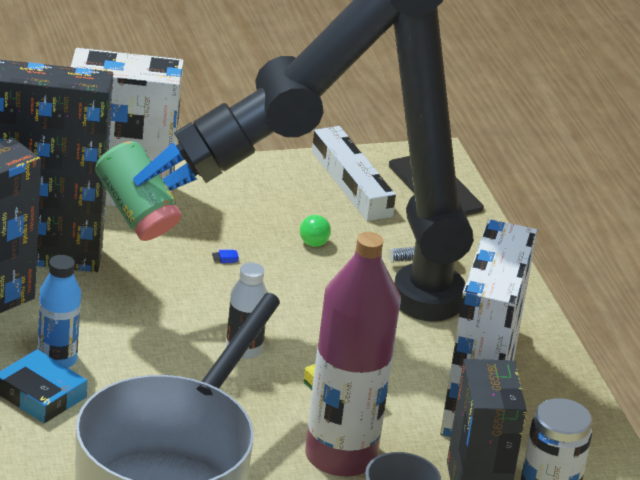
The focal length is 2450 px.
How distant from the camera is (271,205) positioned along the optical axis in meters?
3.357

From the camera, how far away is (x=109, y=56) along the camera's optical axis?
127.72 inches

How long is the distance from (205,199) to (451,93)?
2059mm

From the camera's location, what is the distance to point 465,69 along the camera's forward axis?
5440mm

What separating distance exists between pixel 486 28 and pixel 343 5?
0.333 meters

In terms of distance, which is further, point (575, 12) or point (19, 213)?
point (575, 12)

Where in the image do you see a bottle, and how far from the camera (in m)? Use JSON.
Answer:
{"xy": [60, 312], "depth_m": 2.960}

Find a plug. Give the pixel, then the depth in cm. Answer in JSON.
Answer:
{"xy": [226, 256], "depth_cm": 322.7}

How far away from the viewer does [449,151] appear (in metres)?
3.050

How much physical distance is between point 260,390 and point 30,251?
0.342 meters

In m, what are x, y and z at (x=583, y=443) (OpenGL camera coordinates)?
(0.301, -0.232, -2.791)

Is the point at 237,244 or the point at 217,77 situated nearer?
the point at 237,244

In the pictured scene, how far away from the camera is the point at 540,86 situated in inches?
213.02

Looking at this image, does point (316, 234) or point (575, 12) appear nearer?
point (316, 234)

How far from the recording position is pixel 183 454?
9.477 feet

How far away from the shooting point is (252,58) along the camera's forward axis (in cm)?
538.5

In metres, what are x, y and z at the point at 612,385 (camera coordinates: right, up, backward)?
(0.541, -0.269, -4.527)

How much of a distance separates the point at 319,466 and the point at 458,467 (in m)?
0.168

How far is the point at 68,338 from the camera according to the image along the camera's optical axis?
298.7 cm
